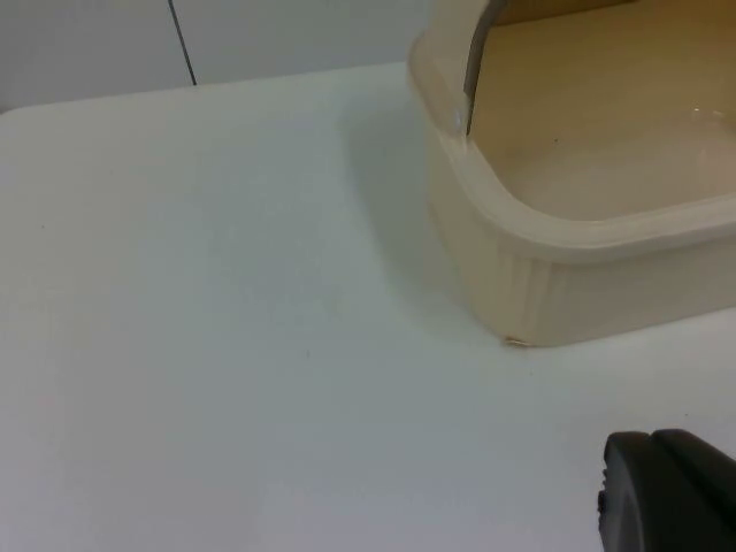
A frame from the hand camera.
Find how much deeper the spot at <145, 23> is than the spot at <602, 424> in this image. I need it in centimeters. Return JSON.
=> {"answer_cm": 19.5}
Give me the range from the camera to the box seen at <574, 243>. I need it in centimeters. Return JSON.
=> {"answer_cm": 41.3}
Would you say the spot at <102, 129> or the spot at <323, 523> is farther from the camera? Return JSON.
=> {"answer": "spot at <102, 129>"}
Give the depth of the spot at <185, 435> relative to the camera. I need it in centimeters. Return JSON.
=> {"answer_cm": 48.0}
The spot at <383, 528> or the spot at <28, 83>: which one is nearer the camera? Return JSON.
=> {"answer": "spot at <383, 528>"}
